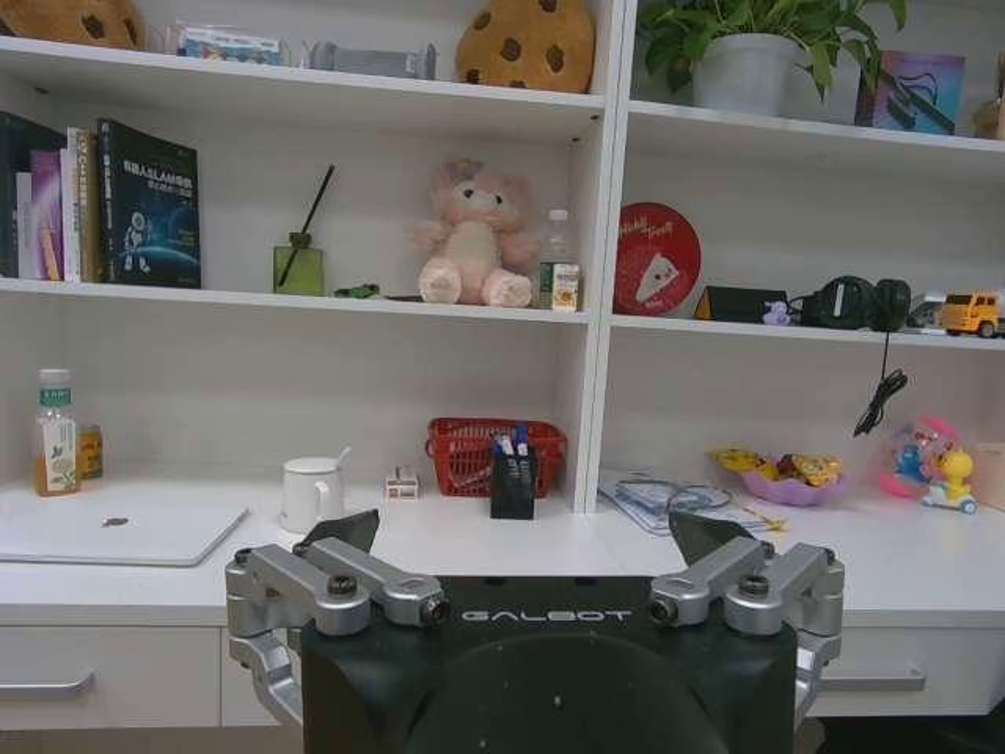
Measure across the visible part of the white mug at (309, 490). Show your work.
Real size ~ 8.6 cm
Edges: (283, 488), (342, 493)
Apparent size = sqrt((342 - 283)**2 + (493 - 488)**2) = 59 px
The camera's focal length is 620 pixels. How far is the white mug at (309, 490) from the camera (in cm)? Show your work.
Distance = focal length * real size / apparent size = 620 * 8.6 / 59 = 90.4 cm
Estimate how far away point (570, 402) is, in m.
1.13
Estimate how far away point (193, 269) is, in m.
1.14
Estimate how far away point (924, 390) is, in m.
1.36
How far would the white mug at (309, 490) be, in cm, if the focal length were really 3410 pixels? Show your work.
Distance = focal length * real size / apparent size = 3410 * 8.6 / 59 = 497.1 cm
